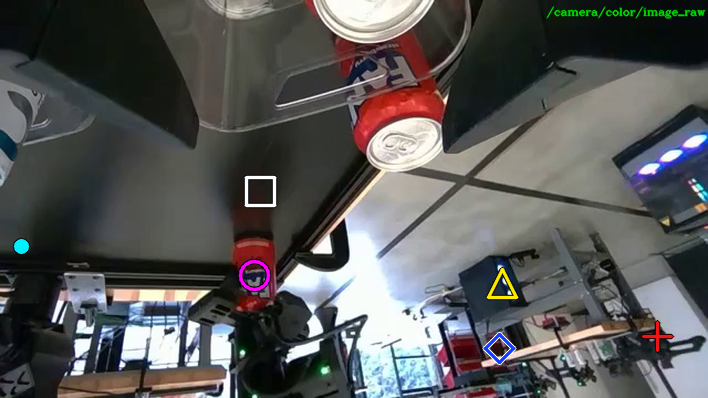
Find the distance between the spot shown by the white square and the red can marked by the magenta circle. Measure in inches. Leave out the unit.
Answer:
5.4
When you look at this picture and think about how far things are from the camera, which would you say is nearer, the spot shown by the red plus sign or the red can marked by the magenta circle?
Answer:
red can marked by the magenta circle
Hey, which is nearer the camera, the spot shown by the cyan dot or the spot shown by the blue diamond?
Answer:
spot shown by the cyan dot
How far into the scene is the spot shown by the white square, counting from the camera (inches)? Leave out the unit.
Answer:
18.6
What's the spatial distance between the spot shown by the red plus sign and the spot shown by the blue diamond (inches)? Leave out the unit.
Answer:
48.3
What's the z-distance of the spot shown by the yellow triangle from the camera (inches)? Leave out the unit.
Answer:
115.7
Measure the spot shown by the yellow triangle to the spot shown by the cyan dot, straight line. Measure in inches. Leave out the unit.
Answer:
120.5
